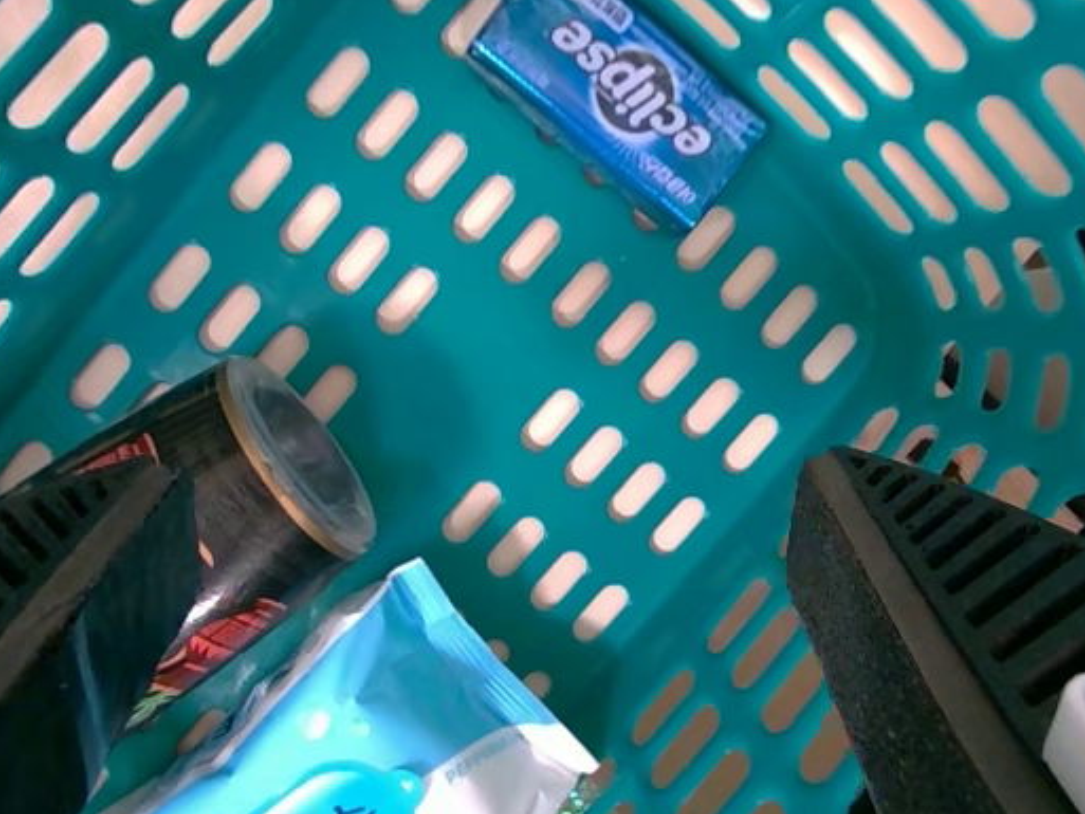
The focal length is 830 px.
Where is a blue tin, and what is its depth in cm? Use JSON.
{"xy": [618, 89], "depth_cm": 21.8}
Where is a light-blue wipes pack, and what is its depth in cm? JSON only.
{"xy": [347, 755], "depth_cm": 20.6}
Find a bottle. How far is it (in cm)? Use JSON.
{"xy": [273, 491], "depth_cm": 18.3}
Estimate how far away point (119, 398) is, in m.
0.24
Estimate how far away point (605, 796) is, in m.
0.23
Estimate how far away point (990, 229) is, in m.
0.20
